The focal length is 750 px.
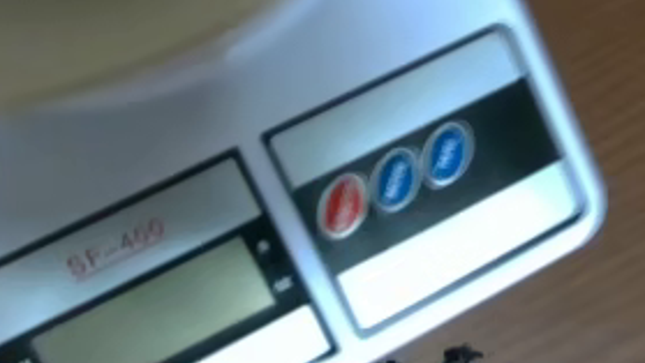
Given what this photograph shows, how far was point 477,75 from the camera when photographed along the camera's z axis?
7.20 inches

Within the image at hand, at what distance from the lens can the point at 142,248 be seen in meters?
0.179

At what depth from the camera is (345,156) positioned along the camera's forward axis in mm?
182

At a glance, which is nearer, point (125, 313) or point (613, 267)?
point (125, 313)

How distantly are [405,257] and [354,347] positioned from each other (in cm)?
2.5

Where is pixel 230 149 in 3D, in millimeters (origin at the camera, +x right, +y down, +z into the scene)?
(-21, -8, 180)

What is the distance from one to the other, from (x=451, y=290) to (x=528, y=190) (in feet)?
0.103

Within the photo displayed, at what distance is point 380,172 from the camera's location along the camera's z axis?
0.182 meters

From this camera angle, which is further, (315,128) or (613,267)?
(613,267)

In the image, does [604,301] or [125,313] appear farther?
[604,301]

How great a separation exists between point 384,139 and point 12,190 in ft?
0.275

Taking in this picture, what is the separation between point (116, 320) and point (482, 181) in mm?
91

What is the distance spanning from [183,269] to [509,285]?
0.085 m

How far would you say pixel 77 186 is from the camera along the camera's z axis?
0.177 metres

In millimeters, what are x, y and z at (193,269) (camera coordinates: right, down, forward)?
(-29, 20, 180)

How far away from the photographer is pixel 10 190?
0.579 feet

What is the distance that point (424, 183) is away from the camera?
18.3 cm

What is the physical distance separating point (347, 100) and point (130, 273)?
6.4 cm

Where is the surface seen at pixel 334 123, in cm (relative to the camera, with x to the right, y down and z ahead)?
(0.3, -1.4, 18.1)

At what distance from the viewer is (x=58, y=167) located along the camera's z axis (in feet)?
0.581

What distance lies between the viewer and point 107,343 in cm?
17.9
